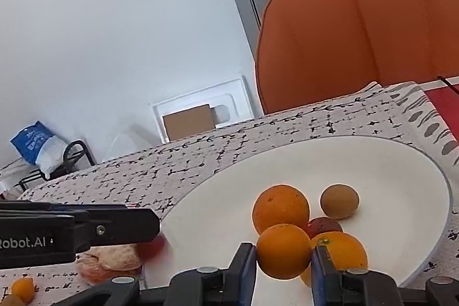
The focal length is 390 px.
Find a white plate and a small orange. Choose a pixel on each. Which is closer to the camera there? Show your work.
White plate: pixel (401, 219), depth ≈ 24.8 cm
Small orange: pixel (282, 245), depth ≈ 13.1 cm
Compare the depths: 13.1 < 24.8
Closer: small orange
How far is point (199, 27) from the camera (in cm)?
164.7
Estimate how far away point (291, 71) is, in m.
0.717
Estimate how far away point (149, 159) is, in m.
0.528
